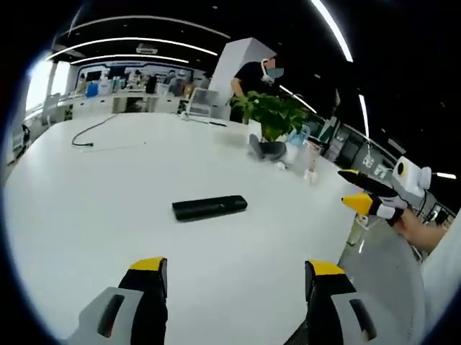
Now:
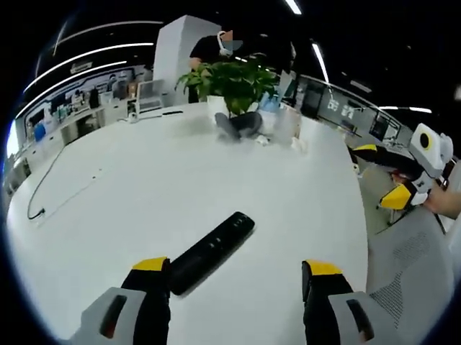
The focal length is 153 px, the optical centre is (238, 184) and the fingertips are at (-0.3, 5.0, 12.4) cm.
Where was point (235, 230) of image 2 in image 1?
[234, 206]
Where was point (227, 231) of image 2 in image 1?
[228, 204]
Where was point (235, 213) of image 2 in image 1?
[238, 196]
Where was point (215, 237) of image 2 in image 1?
[220, 203]
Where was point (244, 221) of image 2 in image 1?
[242, 204]
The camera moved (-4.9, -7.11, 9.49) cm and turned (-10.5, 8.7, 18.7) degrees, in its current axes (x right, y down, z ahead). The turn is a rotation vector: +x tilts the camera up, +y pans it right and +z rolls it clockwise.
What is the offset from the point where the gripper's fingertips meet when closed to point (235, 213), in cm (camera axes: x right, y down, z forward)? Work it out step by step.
In image 1: (238, 196)
Lens distortion: small
Corrected for the turn = (238, 196) rotated by (10.5, -8.7, -18.7) degrees = (214, 171)
Disparity in y = 171 − 213 = -42 px
Pixels from centre = 171 − 184 = -13 px
Depth = (focal length × move down − pixels from centre × move ahead) / disparity = (153 × (-7.11) − (-13) × 9.49) / (-42) = (-1087.83 − (-123.37)) / (-42) = -964.46 / (-42) = 23.0 cm
Right of the camera = (x − centre x) × depth / focal length = (235 − 238) × 23.0 / 153 = -0.5 cm
Down from the camera = (y − centre y) × depth / focal length = (213 − 184) × 23.0 / 153 = 4.4 cm
From the fingertips = (right, down, depth) − fingertips = (-0.5, 4.4, 23.0) − (-0.3, 5.0, 12.4) = (-0.2, -0.6, 10.6) cm
Between the fingers? no
